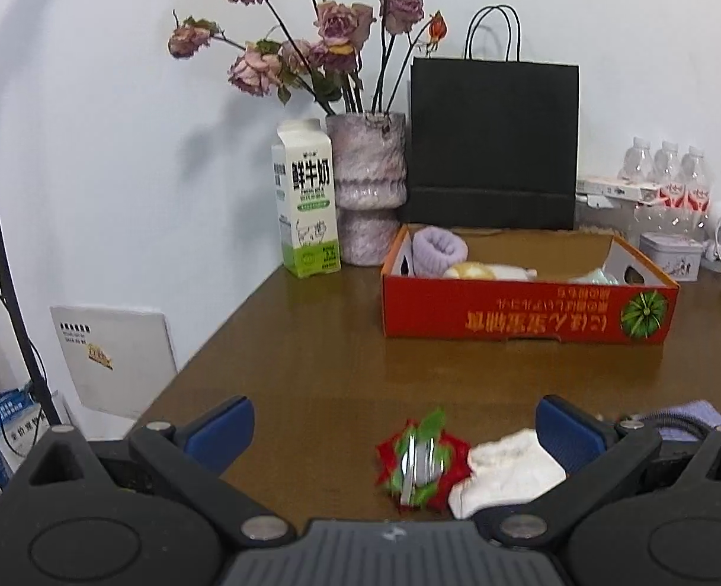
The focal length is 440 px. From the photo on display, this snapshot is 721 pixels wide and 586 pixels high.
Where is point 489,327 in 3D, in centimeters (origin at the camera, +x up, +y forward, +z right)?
(-3.7, 45.1, 13.5)

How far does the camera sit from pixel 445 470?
253mm

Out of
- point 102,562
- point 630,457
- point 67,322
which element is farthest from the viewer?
point 67,322

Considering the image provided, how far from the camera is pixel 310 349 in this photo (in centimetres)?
46.5

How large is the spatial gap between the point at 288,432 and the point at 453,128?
0.489 metres

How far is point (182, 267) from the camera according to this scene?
907mm

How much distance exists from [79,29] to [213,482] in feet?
3.672

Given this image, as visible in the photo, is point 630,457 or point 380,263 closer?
point 630,457

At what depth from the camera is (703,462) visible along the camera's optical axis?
2.56 inches

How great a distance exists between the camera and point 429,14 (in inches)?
25.36

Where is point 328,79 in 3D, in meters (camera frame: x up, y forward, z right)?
(0.321, 0.611, -0.053)

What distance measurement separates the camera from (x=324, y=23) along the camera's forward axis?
0.491 meters

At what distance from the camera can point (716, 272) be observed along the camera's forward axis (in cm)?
61.9

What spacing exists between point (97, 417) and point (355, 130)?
3.776 ft

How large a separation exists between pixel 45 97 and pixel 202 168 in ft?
1.725

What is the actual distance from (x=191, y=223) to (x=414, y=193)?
47.9 centimetres

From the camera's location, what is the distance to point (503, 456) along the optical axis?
27.6 cm

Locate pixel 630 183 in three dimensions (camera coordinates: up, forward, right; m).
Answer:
(0.174, 0.587, 0.421)

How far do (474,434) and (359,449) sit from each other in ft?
0.294

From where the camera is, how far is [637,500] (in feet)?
0.189

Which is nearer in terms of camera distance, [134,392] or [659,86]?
[659,86]

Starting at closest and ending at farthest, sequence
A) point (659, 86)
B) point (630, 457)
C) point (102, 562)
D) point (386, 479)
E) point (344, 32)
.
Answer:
point (102, 562), point (630, 457), point (386, 479), point (344, 32), point (659, 86)

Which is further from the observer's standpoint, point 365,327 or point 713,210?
point 713,210
